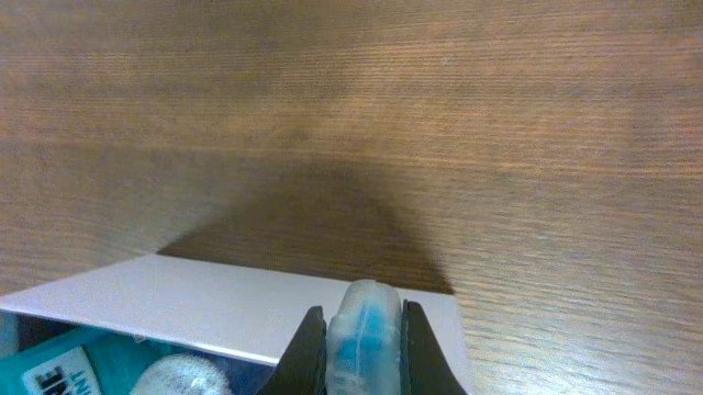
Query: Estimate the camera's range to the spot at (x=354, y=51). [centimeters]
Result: 19.7 centimeters
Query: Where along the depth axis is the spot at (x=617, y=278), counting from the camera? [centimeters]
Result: 17.4 centimeters
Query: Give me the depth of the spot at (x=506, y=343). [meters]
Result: 0.187 meters
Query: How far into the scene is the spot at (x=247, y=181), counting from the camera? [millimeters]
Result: 215 millimeters
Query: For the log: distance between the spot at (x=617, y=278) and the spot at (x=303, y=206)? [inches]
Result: 6.5 inches
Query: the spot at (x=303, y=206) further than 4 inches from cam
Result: yep
